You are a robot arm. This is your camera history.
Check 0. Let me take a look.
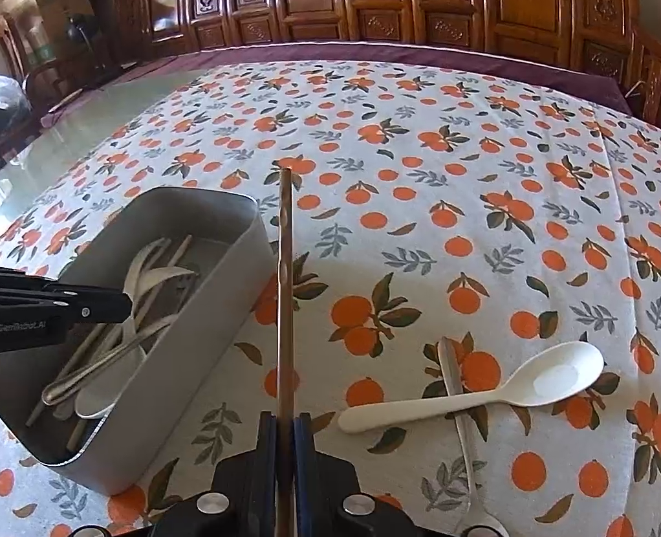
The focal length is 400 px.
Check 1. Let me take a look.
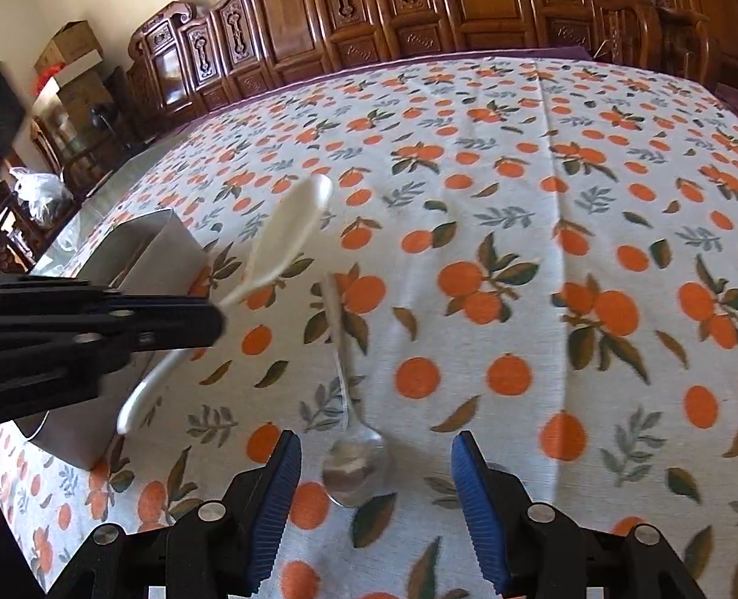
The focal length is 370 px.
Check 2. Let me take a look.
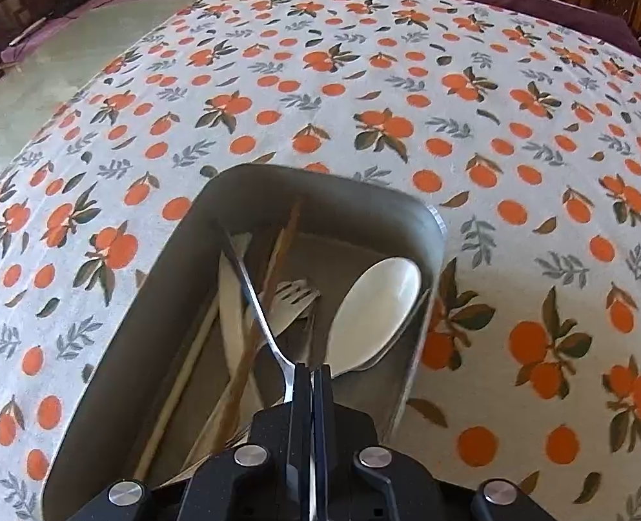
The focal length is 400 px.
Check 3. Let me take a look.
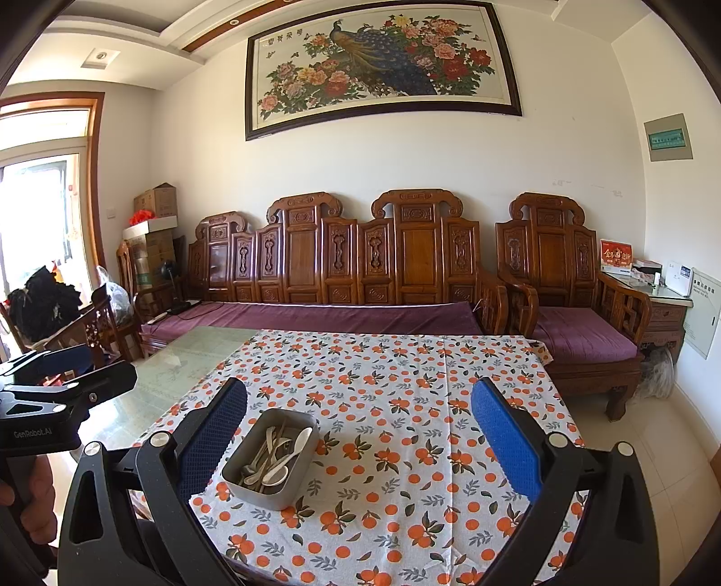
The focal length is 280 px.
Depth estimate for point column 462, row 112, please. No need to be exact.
Approx. 1258 millimeters

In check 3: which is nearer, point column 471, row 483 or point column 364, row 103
Point column 471, row 483

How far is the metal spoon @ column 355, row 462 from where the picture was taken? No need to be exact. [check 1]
Approx. 137 millimeters

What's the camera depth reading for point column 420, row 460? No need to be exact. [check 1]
Approx. 140 millimeters

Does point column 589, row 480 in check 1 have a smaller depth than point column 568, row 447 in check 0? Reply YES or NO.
YES

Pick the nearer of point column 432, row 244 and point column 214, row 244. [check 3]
Point column 432, row 244

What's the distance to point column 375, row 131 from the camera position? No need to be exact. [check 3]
Approx. 1429 millimeters

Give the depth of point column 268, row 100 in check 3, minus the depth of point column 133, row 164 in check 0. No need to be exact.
995 millimeters

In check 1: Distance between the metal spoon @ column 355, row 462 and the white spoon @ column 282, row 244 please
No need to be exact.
Approx. 103 millimeters

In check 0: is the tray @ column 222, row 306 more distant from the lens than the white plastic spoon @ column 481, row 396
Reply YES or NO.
YES

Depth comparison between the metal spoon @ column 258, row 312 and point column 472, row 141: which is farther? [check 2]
Point column 472, row 141

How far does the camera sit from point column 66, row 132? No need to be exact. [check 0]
Approx. 671 millimeters

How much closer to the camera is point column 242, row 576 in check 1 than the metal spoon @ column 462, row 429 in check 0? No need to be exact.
134 millimeters

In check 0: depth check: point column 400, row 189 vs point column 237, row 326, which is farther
Point column 400, row 189

